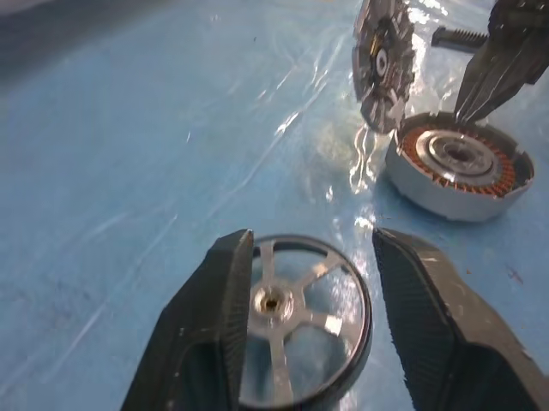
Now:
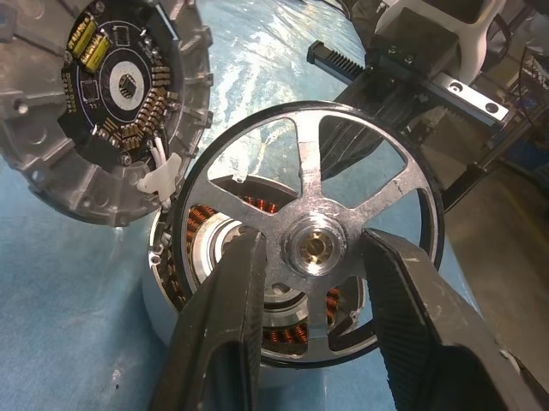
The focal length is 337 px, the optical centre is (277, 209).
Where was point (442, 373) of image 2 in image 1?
on the gripper
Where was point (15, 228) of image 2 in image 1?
[300, 153]
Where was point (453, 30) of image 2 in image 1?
out of view
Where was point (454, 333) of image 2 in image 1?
on the gripper
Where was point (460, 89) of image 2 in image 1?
out of view
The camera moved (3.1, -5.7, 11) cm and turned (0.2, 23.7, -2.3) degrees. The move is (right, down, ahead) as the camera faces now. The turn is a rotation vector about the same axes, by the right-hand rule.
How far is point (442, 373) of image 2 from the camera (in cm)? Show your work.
In image 1: it moves with the camera, so can't triangulate
Estimated depth ≈ 5.7 cm
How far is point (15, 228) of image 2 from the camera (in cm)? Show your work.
In image 1: (300, 153)
Lens distortion: too large to triangulate
Estimated depth ≈ 15.5 cm
